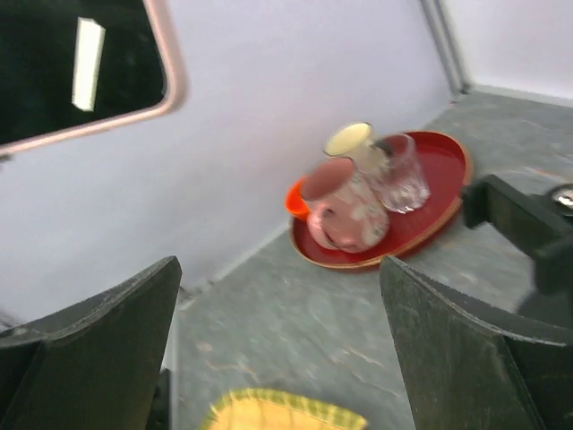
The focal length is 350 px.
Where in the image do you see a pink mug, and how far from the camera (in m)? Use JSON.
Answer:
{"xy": [344, 210], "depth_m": 0.455}

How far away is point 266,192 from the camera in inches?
28.23

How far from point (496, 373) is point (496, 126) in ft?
1.903

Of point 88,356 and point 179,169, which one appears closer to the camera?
point 88,356

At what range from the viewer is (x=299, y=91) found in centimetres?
64.4

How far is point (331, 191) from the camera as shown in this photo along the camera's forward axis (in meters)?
0.456

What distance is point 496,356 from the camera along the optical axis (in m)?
0.069

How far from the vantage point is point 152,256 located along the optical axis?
71.6 cm

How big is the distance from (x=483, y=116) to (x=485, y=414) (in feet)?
2.024

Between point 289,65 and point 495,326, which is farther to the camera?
point 289,65

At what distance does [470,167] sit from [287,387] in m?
0.379

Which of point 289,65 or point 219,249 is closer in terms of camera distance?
point 289,65

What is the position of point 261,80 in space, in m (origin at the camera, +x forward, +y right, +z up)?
(0.619, -0.041, 0.240)

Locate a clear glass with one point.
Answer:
[400,179]

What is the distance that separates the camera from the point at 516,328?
74 millimetres

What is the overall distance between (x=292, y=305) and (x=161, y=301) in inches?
16.22

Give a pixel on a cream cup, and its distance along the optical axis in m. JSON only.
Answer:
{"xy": [349, 139], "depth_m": 0.596}

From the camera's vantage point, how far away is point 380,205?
49.6cm

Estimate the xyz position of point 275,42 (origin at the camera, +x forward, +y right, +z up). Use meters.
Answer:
(0.597, -0.017, 0.296)

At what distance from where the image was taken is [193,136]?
631 mm
